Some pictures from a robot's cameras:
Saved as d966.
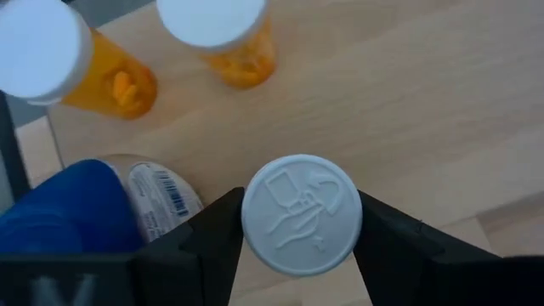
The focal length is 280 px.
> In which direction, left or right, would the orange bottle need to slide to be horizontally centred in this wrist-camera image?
Right.
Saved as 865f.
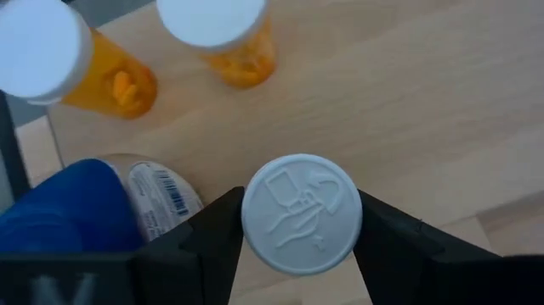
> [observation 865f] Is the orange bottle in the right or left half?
Left.
